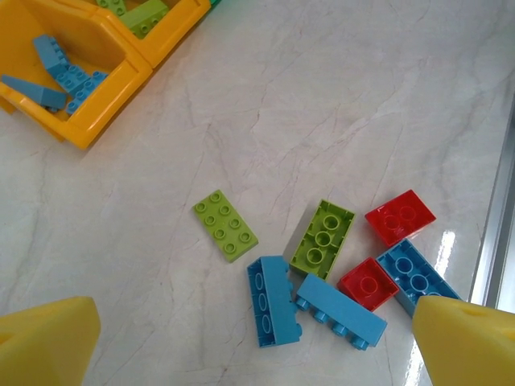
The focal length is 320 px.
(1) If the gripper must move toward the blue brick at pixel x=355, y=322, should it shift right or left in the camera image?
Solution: Right
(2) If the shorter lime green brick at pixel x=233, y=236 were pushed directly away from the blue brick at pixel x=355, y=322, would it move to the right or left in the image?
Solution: Left
